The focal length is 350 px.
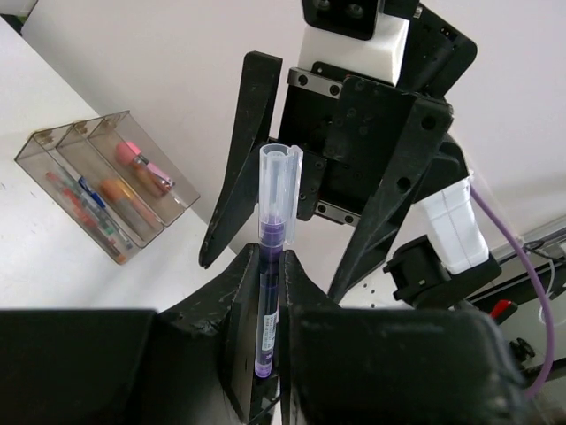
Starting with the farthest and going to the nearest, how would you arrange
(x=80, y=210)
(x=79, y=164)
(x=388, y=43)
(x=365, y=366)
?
1. (x=79, y=164)
2. (x=80, y=210)
3. (x=388, y=43)
4. (x=365, y=366)

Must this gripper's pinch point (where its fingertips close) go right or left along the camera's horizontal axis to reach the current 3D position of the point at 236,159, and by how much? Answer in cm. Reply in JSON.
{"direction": "left", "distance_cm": 2.0}

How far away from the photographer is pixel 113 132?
2.280 ft

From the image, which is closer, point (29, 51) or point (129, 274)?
point (129, 274)

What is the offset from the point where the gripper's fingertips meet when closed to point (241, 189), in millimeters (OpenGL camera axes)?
(-18, 32, -52)

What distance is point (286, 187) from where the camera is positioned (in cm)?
12.1

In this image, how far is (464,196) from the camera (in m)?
0.357

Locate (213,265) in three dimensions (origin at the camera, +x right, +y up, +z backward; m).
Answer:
(-0.151, -0.107, -0.755)

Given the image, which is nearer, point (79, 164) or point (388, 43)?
point (388, 43)

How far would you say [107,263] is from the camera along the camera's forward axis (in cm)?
54.8

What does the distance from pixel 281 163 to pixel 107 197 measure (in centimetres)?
58.5

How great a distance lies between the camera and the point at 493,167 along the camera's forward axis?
2.255ft

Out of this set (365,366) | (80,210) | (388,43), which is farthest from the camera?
(80,210)

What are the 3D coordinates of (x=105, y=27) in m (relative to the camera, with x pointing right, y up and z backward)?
(-0.355, 0.377, -0.687)

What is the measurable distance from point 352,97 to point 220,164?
2.062 feet

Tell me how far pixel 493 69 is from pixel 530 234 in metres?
0.365

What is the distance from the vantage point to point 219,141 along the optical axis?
2.523 feet

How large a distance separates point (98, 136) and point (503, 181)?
810 mm

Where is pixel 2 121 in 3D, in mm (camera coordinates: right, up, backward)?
(-438, 147, -536)

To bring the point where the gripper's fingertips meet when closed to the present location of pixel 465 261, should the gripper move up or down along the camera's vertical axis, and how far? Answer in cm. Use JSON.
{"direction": "down", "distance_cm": 4.1}

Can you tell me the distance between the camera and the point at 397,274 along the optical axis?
512mm

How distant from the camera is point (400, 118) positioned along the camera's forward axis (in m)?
0.192

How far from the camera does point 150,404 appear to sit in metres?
0.035

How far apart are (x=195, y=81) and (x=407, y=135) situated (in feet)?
2.080

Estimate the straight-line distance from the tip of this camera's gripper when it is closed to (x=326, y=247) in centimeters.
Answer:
72.6

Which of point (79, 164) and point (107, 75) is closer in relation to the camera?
point (79, 164)

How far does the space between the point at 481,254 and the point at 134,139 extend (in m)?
0.649
